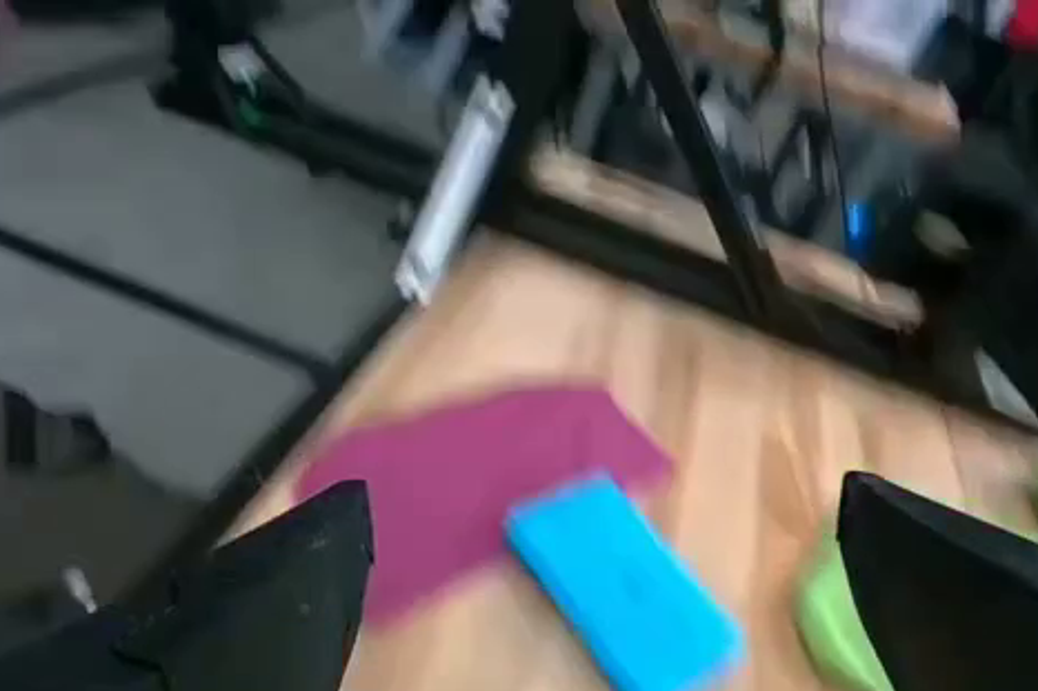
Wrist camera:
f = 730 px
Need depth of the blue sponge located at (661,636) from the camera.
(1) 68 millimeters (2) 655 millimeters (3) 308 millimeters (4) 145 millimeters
3
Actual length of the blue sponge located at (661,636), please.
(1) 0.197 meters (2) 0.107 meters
2
